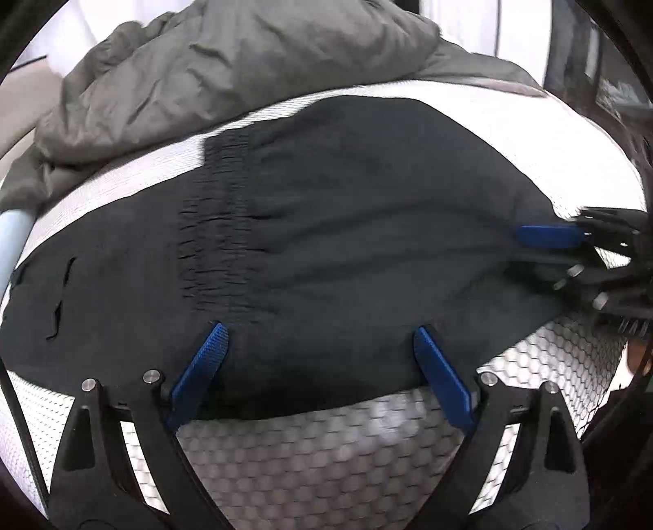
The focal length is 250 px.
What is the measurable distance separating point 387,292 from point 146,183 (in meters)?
0.35

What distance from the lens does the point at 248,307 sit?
0.13 metres

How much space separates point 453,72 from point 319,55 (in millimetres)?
372

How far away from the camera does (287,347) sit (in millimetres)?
118

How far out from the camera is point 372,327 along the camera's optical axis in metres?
0.12

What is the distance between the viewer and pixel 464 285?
0.14 m

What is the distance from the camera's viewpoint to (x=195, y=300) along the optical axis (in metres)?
0.13

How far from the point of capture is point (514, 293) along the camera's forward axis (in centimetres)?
12.7

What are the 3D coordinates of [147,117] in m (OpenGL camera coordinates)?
(-0.311, 0.255, -0.319)

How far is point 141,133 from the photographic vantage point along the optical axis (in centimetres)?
32.7

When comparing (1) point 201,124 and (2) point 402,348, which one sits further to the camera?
(1) point 201,124

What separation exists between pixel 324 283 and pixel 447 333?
7.4 cm

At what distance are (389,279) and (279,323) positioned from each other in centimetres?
6.5

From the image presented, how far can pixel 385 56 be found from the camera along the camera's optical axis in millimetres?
386

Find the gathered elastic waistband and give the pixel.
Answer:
[215, 211]

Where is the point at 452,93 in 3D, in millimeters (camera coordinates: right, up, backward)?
(297, 372, -419)

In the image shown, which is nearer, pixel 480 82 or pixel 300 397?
pixel 300 397

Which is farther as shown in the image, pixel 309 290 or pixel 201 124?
pixel 201 124
